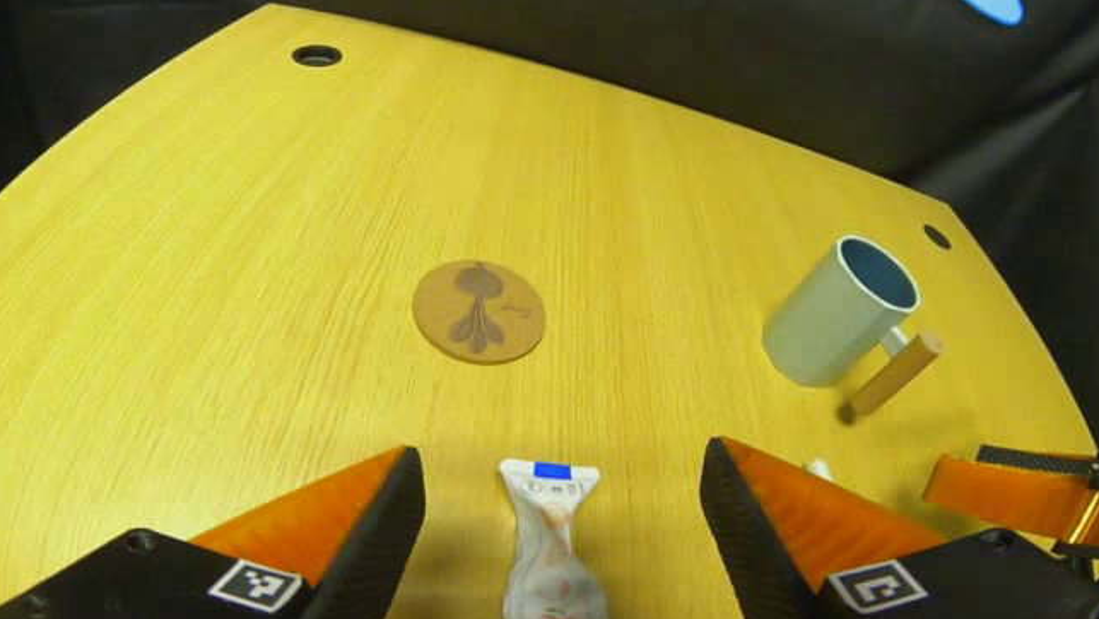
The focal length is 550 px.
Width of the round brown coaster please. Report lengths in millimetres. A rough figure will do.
80

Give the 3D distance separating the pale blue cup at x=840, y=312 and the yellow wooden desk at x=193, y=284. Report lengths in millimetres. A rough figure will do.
392

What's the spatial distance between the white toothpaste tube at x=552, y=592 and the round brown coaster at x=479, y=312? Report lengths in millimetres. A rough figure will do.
185

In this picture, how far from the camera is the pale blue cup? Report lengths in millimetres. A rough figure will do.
310

